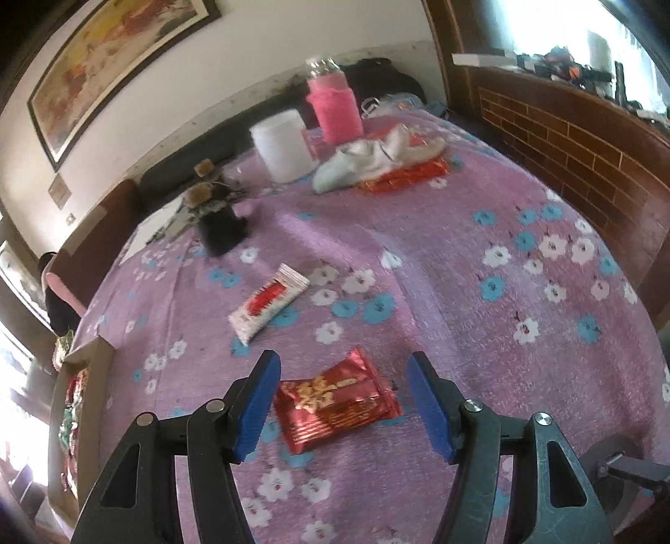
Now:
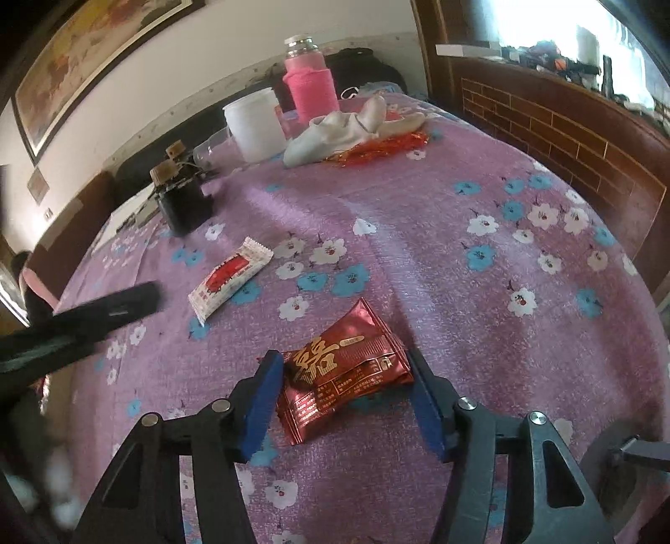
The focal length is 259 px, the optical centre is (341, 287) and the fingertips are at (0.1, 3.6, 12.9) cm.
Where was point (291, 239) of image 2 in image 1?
[324, 267]
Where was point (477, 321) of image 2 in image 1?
[486, 347]
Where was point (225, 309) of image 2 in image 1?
[266, 331]
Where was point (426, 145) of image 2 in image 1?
[447, 173]
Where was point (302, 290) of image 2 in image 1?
[336, 316]
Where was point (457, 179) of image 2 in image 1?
[476, 209]
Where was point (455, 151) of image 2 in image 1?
[474, 179]
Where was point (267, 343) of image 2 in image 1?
[306, 363]
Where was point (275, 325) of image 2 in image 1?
[313, 347]
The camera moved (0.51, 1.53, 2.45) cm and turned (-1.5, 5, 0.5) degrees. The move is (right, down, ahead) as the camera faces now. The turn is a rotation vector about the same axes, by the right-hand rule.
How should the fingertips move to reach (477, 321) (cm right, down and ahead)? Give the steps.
Match in image 1: (486, 347)
Lens distortion: too large to triangulate
Depth by eye ~ 12.7 cm
Right of the camera ~ 7.4 cm
Down from the camera ~ 1.9 cm
Offset = (right, down, depth) - fingertips = (7.4, 1.9, 12.7) - (0.1, 3.6, 12.9) = (7.3, -1.7, -0.2) cm
If I closed now, would that point be between the fingertips? no
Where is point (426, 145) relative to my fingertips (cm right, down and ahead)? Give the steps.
Match in image 1: (447, 173)
Lens distortion: too large to triangulate
Depth by eye ~ 24.1 cm
Right of the camera ~ 9.3 cm
Down from the camera ~ -15.5 cm
Offset = (right, down, depth) - fingertips = (9.3, -15.5, 24.1) - (0.1, 3.6, 12.9) = (9.2, -19.1, 11.2) cm
If I closed now, would that point be between the fingertips? no
